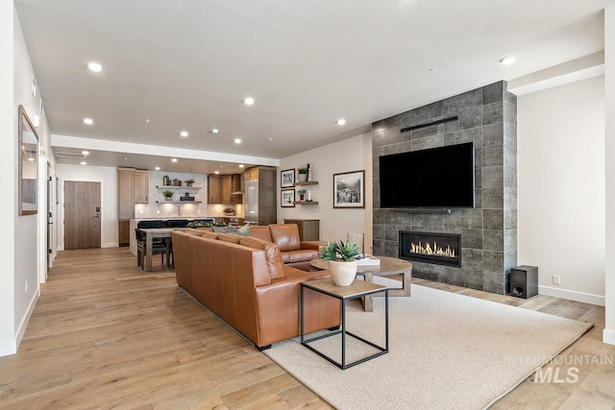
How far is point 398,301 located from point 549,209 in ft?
7.57

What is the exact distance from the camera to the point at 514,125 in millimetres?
4441

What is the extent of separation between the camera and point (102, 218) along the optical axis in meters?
9.90

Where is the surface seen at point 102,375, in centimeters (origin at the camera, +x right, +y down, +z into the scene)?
(-144, 120, 228)

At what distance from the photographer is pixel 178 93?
4484 millimetres

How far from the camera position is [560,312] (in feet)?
11.7

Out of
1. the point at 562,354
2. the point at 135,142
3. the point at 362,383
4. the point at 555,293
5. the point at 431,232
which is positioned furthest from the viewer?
the point at 135,142

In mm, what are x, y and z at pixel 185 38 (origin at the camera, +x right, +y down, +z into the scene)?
(-1138, -1557, 3057)

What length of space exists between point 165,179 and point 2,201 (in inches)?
341

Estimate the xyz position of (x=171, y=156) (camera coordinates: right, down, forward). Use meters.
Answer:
(-3.38, -1.19, 8.10)

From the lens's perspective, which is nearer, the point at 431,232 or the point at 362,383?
the point at 362,383

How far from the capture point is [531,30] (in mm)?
3035

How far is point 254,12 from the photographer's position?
106 inches

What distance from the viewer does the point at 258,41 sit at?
3148mm

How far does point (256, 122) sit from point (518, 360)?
511cm

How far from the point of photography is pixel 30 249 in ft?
11.4

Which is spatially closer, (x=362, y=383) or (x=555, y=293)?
(x=362, y=383)

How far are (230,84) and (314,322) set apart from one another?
3099mm

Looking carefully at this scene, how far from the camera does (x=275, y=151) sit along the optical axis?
874 centimetres

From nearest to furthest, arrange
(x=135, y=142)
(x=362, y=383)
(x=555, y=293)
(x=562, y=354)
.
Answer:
(x=362, y=383) → (x=562, y=354) → (x=555, y=293) → (x=135, y=142)

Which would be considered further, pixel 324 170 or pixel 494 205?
pixel 324 170

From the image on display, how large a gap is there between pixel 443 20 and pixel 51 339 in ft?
14.7

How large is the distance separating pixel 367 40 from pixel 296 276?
2.34 meters
